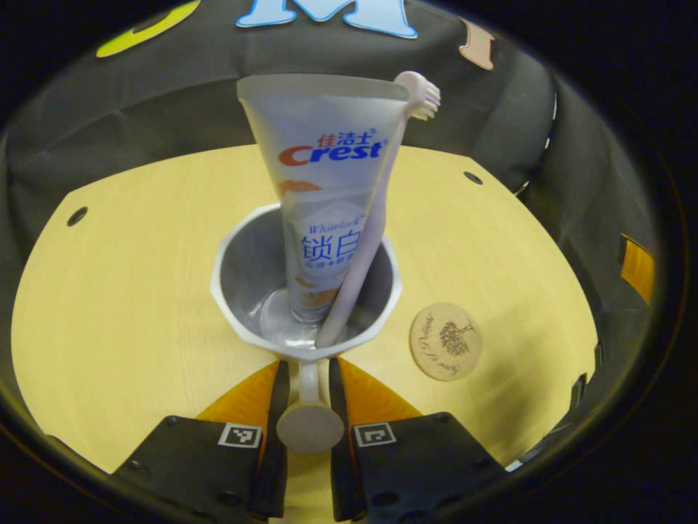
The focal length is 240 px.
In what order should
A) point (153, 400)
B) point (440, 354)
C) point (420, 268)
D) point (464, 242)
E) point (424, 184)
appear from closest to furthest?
point (153, 400) → point (440, 354) → point (420, 268) → point (464, 242) → point (424, 184)

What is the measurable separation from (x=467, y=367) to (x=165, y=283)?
14.22 inches

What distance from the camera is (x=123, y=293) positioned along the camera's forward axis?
0.566ft

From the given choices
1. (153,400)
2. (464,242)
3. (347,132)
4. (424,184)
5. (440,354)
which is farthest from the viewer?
(424,184)

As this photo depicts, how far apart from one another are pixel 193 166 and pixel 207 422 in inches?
19.19

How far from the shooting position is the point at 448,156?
616mm

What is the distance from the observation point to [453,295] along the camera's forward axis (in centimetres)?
27.8

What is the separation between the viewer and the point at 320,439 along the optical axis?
0.06m

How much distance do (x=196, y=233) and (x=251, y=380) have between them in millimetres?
238

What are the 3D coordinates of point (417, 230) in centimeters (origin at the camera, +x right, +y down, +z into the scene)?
(10.6, -5.4, 34.2)

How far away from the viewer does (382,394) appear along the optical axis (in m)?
0.10

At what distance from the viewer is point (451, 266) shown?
310 millimetres

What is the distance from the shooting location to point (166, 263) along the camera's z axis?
0.704ft

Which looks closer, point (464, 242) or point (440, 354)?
point (440, 354)

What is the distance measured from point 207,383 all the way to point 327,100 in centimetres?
23.3

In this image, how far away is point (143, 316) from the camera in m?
0.17

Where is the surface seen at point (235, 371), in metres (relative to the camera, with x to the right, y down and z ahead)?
(-0.099, 0.113, 0.170)

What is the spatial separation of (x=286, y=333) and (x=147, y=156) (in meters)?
0.60

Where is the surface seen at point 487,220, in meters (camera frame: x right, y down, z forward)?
(0.297, -0.100, 0.423)

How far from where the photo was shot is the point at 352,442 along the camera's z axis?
0.06m

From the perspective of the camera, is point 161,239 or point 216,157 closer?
point 161,239

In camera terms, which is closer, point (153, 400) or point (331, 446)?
point (331, 446)

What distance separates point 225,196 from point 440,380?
0.40 metres
